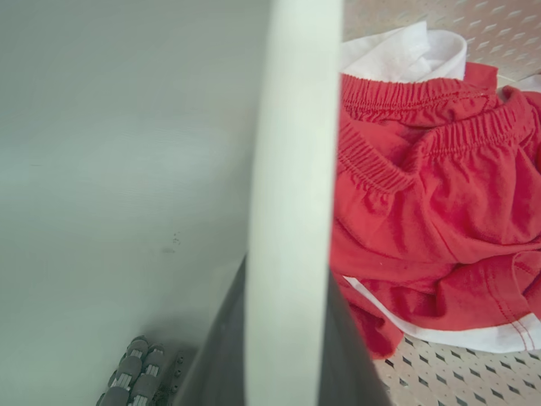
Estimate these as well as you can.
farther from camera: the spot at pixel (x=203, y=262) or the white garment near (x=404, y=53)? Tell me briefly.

The spot at pixel (x=203, y=262) is further away.

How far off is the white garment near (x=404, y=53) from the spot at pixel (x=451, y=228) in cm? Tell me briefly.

Best guess: 10.3 centimetres.

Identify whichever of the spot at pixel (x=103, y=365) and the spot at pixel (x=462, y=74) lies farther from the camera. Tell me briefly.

The spot at pixel (x=103, y=365), it's more distant.

